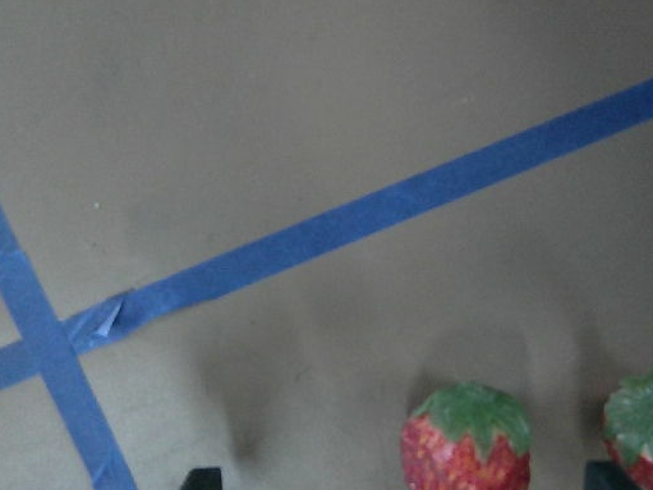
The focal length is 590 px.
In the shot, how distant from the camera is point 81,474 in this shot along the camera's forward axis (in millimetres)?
156

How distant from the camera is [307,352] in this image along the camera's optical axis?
0.515 feet

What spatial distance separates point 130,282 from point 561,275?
0.374ft

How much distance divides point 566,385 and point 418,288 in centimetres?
5.1

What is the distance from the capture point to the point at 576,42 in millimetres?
154

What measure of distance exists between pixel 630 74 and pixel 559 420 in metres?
0.096

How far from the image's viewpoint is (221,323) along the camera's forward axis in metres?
0.155

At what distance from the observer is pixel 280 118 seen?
0.153 meters

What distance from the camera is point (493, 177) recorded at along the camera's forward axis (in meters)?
0.156

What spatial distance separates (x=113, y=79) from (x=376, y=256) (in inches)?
3.12

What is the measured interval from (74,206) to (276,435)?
0.078 m

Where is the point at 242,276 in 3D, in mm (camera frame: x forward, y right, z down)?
(155, -22, 8)

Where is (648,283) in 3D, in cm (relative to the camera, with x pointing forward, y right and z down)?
(16.0, 8.9, 1.1)

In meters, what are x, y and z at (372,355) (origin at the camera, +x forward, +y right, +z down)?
(0.158, 0.012, 0.029)

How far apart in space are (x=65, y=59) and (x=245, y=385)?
0.093 metres

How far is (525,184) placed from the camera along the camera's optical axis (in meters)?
0.156

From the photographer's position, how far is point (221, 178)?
0.502ft

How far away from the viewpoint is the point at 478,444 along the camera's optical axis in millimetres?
134
